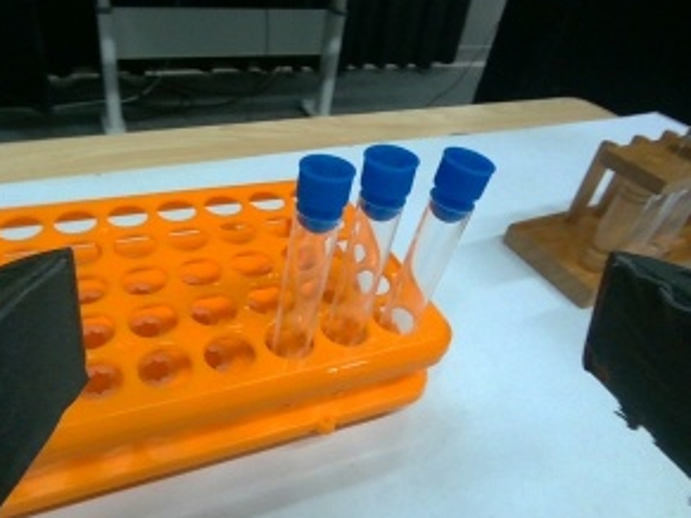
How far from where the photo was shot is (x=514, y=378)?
10.29 inches

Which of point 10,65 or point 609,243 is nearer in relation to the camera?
point 609,243

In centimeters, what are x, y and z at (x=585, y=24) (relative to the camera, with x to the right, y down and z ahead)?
(55.3, -54.5, 125.5)

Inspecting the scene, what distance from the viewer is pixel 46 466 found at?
154 millimetres

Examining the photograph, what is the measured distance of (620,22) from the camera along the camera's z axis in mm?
1179

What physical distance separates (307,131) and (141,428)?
372 mm

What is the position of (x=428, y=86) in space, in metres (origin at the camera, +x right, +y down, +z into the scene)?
(0.380, -0.804, 2.449)

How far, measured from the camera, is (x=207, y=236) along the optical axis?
226 mm

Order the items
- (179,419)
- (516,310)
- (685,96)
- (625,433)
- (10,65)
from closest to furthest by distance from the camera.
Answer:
(179,419), (625,433), (516,310), (685,96), (10,65)

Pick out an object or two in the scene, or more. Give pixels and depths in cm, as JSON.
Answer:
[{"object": "orange plastic rack", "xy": [138, 310], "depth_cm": 18.6}]

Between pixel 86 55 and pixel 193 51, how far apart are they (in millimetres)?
598

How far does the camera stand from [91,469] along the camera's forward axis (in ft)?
0.53

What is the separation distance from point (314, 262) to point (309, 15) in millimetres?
1754

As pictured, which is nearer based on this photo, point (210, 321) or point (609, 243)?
point (210, 321)

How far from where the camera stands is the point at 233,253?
0.22 m

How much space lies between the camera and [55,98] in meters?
1.78

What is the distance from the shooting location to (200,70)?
2.13m

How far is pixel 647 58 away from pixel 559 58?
0.776ft
